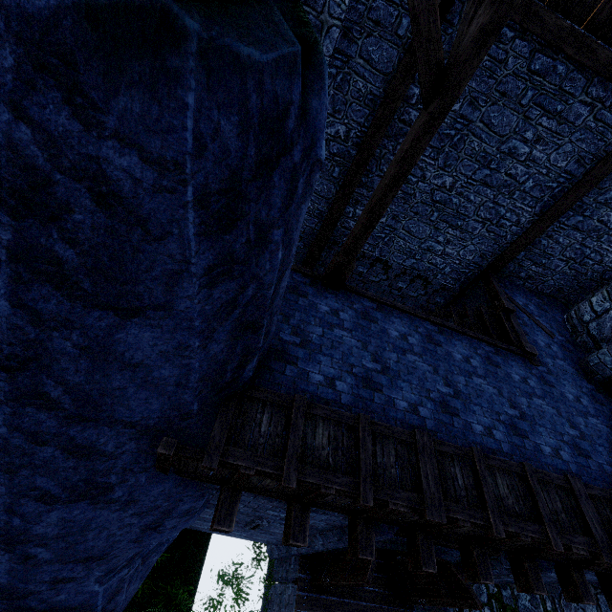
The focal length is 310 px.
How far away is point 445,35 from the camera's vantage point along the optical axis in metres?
5.90

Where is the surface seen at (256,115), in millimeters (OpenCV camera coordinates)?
(-399, -1546, 2480)

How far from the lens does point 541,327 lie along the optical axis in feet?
27.5

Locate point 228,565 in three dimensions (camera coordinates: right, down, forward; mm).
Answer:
(-1876, 6251, 7367)

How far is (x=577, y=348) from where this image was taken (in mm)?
8422

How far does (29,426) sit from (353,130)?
25.6 ft

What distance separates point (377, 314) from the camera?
6215mm

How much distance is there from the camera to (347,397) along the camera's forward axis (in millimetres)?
4676

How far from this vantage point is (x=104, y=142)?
2.01 metres

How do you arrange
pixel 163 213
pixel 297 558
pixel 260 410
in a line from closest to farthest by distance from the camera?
pixel 163 213
pixel 260 410
pixel 297 558

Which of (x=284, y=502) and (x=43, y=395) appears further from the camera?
(x=284, y=502)

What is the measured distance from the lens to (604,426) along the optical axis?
21.7 ft

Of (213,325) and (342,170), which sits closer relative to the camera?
(213,325)

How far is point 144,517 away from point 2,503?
164 centimetres

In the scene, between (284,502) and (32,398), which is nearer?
(32,398)

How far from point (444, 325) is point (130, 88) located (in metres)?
6.58

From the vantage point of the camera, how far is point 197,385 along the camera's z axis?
11.2ft

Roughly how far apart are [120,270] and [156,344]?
82cm

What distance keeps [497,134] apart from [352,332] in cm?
577

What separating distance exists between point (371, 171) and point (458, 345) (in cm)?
476

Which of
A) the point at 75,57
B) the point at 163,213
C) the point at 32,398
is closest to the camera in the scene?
the point at 75,57

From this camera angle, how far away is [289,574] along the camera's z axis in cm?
768

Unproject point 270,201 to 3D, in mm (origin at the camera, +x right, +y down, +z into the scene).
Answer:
(-349, -1019, 2977)
